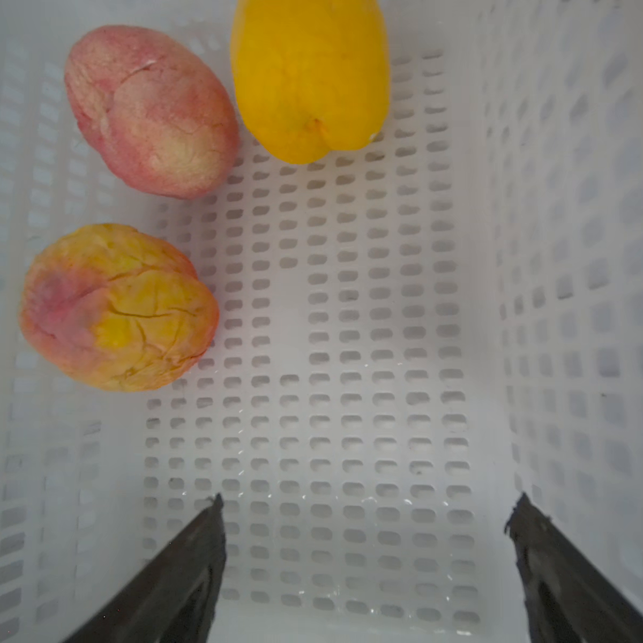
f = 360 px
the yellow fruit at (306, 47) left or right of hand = left
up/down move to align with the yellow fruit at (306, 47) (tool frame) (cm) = 11.3 up
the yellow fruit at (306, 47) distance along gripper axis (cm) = 9.7
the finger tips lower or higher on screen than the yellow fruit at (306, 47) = lower
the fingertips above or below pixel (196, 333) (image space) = below
